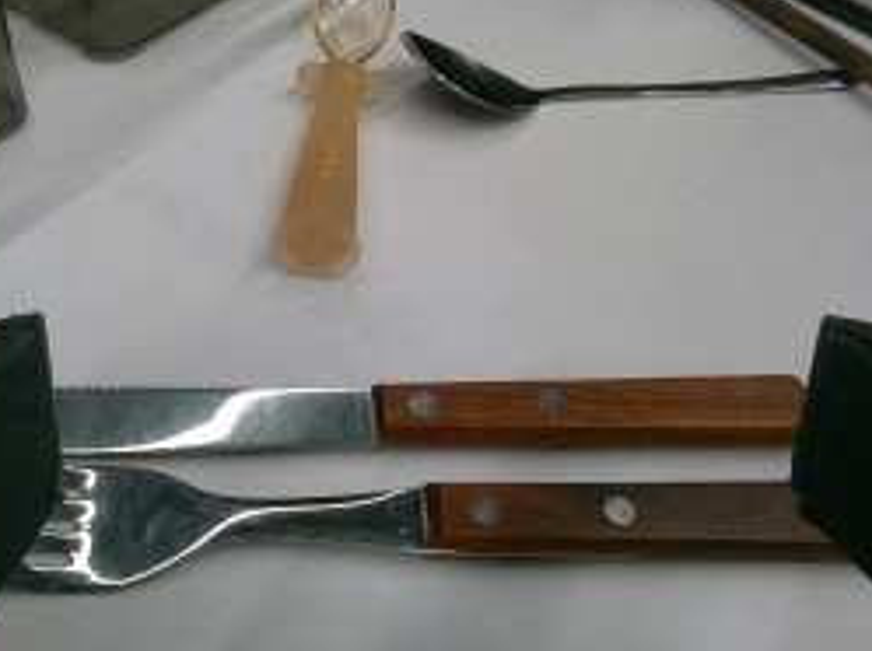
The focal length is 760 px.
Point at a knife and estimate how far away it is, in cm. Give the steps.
Position in the image: (740, 407)
Opposite edges: (430, 388), (431, 447)
Size in pixels = √((431 - 430)² + (447 - 388)²) = 59 px
Physical size ≈ 1.2 cm
Distance = focal length · physical size / size in pixels = 760 · 1.2 / 59 = 15.5 cm
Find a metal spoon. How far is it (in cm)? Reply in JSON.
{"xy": [457, 71], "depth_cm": 23.6}
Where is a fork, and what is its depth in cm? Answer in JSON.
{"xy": [131, 523], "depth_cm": 14.2}
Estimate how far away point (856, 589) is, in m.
0.151
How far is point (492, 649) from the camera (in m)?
0.137
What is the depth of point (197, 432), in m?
0.156
